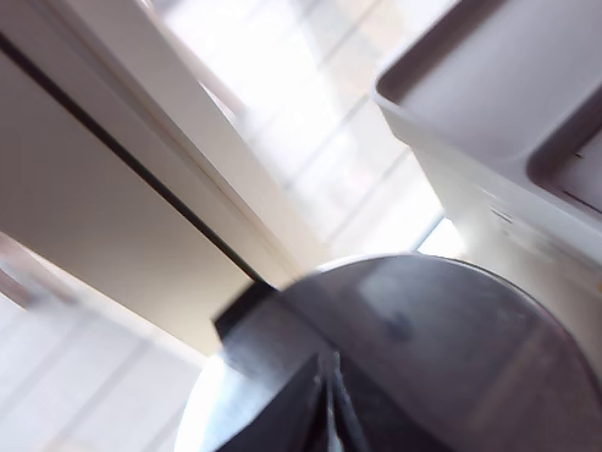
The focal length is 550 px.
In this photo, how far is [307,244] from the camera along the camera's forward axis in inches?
27.26

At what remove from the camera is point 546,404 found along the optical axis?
0.32 metres

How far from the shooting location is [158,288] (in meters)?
0.53

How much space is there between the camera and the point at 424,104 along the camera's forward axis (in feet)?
1.55

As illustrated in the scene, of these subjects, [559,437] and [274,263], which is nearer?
[559,437]

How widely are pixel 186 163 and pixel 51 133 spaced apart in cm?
11.4

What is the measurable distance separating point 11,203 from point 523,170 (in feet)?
1.21

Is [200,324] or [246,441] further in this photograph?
[200,324]

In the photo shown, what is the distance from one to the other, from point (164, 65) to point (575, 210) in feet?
1.13

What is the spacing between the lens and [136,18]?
451mm

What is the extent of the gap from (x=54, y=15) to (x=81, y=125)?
7.6cm

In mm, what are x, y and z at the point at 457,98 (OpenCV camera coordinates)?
(129, -105, 459)

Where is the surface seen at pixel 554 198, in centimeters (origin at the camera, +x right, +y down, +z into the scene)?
(17.2, -1.9, 37.2)

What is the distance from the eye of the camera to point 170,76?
1.601ft

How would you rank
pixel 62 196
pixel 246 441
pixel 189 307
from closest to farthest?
1. pixel 246 441
2. pixel 62 196
3. pixel 189 307

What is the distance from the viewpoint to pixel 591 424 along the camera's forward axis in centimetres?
30.4

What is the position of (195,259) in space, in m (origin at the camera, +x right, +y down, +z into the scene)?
(-0.102, 0.033, 0.539)

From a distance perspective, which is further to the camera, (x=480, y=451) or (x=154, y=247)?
(x=154, y=247)

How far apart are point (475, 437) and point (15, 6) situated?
0.39m

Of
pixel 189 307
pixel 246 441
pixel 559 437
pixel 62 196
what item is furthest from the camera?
pixel 189 307

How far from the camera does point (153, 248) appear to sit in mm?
504

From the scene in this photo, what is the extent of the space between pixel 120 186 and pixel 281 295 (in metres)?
0.16

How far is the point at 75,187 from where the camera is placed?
17.08 inches
